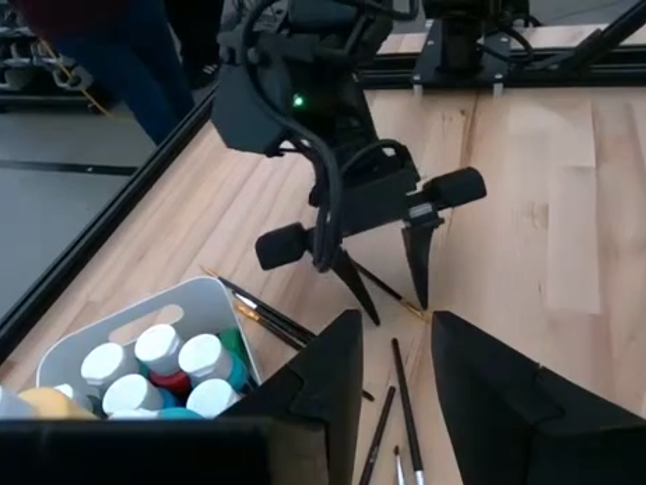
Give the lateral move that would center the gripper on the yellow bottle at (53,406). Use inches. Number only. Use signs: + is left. +6.2
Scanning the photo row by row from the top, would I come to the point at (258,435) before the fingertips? Nope.
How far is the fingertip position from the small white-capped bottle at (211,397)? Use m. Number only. 0.177
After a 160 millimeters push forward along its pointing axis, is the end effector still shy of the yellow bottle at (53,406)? Nope.
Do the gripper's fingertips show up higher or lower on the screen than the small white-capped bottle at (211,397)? Higher.
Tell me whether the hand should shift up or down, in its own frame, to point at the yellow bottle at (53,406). down
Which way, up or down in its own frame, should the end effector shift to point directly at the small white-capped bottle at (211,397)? down
